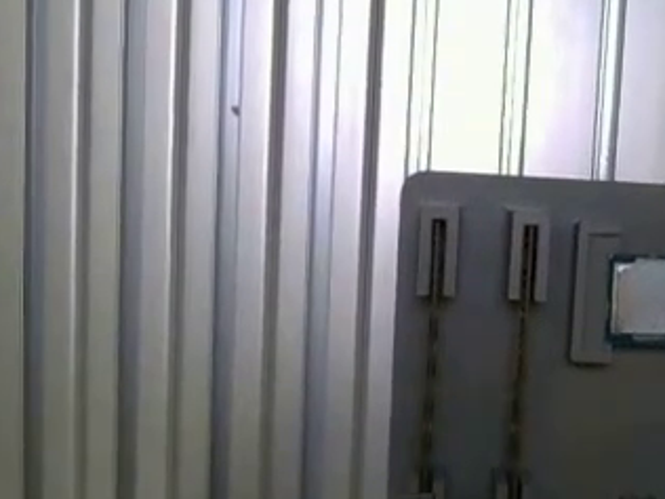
dist pixel (653,369) to pixel (661,137) (cm)	9.8
pixel (653,369) distance from viewpoint (cm)	33.1
lens-to-pixel (160,108) distance (cm)	36.3
depth to pixel (661,137) (cm)	33.6
camera-to-pixel (428,190) distance (cm)	34.1
pixel (485,346) camera depth (cm)	34.0
sensor-to-pixel (301,83) distance (cm)	35.5
measured depth of pixel (417,312) (cm)	34.2
